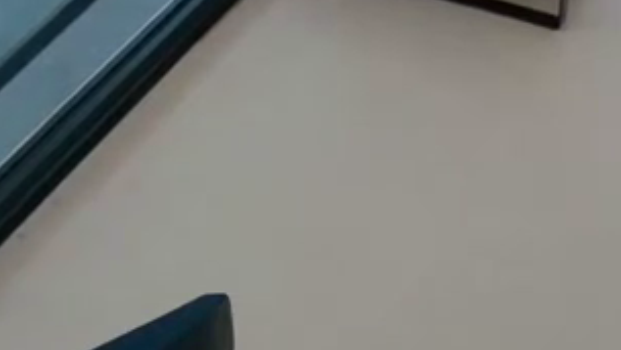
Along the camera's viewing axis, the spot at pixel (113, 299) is 33.9 cm out.
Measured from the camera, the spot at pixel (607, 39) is 36.7 cm away.
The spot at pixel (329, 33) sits 41.7 cm from the camera.
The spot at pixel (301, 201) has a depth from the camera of 34.7 cm.
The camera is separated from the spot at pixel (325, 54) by 40.7 cm.
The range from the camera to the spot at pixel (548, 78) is 36.0 cm.
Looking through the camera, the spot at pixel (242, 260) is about 33.5 cm away.
